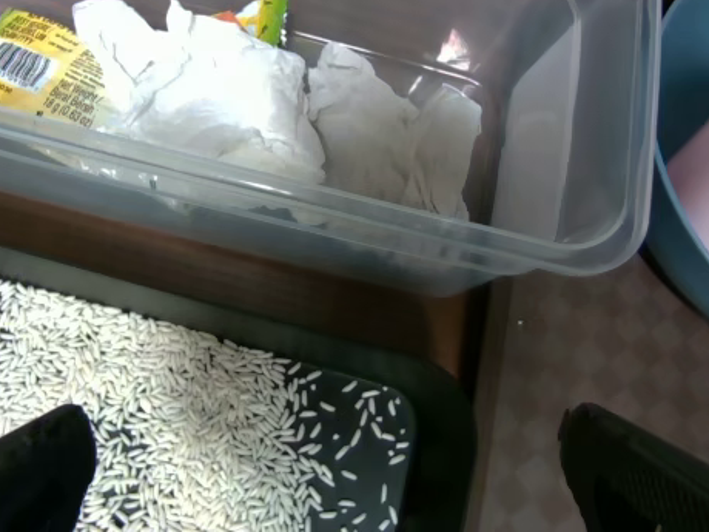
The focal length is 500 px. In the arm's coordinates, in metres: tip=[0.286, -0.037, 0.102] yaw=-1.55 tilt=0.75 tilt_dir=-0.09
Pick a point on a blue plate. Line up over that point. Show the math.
Blue plate: pixel (694, 36)
Going straight down, the gripper lands at: (293, 417)
Offset right in the image ≈ 0.187 m
Offset up in the image ≈ 0.177 m
Image right, in the arm's axes = (cos(yaw), sin(yaw)) = (cos(-1.55), sin(-1.55)) = (0.021, -1.000)
Image up, in the arm's axes = (-sin(yaw), cos(yaw)) = (1.000, 0.021)
Move = offset right · image right + offset up · image up = 0.187 · (0.021, -1.000) + 0.177 · (1.000, 0.021) = (0.181, -0.183) m
Goal = tip + move = (0.286, -0.037) + (0.181, -0.183) = (0.467, -0.220) m
Length of the move = √(0.181² + (-0.183)²) = 0.257 m
Lined up already (within 0.02 m)? 0.257 ≥ 0.02, so no
